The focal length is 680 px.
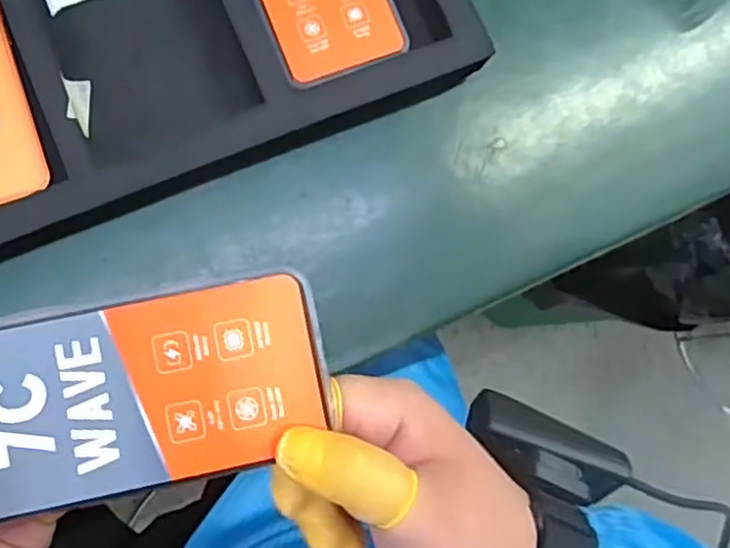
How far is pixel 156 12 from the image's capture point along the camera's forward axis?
389 millimetres

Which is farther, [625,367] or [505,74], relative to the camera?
[625,367]

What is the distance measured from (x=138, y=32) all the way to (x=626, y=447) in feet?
3.816

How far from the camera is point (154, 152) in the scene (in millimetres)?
364

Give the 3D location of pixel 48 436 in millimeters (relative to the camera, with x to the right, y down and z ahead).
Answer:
(-122, 63, 244)

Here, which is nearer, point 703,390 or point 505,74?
point 505,74

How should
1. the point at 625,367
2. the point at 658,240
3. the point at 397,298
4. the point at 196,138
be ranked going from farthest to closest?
the point at 625,367, the point at 658,240, the point at 397,298, the point at 196,138

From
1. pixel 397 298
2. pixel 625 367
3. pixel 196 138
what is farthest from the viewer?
pixel 625 367

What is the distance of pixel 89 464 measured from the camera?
0.817 ft

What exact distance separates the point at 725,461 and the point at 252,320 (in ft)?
4.273

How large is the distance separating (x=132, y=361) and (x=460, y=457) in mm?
137

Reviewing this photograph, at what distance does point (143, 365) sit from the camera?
0.253 metres

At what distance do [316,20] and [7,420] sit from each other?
0.921ft

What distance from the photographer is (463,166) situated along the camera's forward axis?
44.1cm

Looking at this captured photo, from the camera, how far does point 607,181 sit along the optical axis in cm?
44.9

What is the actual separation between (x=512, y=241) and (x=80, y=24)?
11.41 inches

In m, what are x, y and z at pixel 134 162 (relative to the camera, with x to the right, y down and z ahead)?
(-0.129, -0.062, 0.358)

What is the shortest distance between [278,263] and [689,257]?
413mm

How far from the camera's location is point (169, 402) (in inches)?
10.09

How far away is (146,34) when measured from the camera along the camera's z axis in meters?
0.386

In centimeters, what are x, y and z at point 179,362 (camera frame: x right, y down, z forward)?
(-7.3, 3.5, 25.8)

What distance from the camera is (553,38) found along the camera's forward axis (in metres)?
0.467
